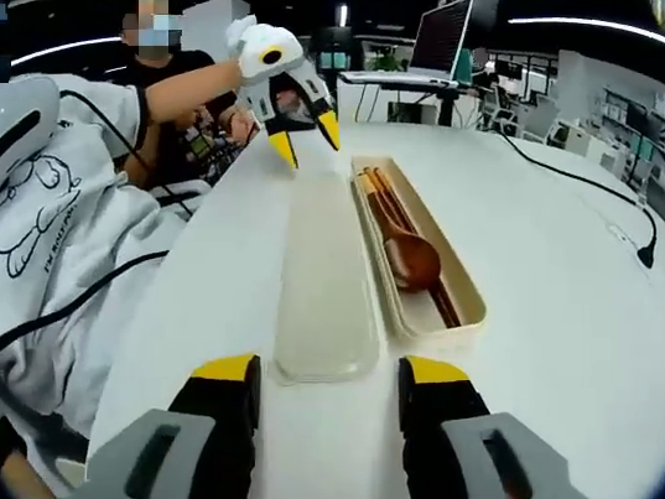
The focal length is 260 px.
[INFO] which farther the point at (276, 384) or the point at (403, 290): point at (403, 290)
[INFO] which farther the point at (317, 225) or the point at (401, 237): point at (317, 225)
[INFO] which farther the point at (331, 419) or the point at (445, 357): point at (445, 357)
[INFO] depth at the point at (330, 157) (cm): 37
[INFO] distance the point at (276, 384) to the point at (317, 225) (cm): 14
